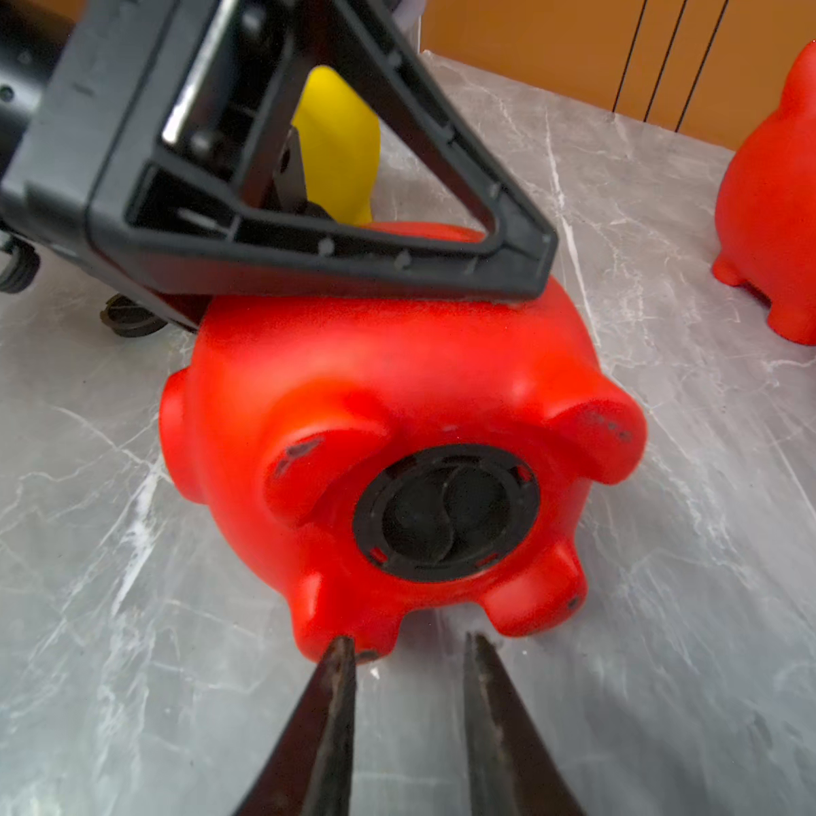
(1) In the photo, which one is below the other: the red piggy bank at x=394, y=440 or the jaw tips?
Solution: The jaw tips
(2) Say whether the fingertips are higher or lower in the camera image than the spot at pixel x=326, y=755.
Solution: Higher
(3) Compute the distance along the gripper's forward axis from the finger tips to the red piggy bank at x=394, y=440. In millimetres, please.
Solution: 12 millimetres
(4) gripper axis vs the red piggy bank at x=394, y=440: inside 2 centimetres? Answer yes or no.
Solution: No
